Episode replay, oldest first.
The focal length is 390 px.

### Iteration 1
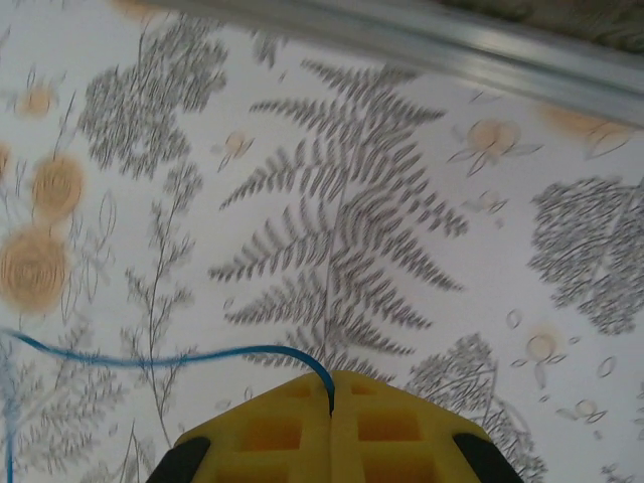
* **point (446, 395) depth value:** 14.7 cm
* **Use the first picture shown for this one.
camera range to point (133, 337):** 17.2 cm
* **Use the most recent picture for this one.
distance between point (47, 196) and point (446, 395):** 19.6 cm

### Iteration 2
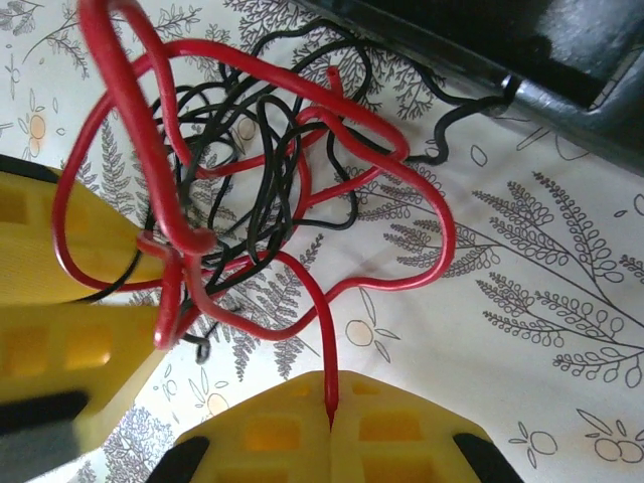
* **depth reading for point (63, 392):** 7.7 cm
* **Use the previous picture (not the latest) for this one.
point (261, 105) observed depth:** 16.4 cm
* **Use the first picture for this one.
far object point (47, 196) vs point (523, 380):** Point (47, 196)
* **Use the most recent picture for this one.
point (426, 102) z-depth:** 10.0 cm
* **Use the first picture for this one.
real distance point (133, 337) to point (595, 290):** 18.6 cm
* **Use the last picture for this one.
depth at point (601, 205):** 8.4 cm
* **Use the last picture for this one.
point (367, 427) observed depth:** 7.1 cm
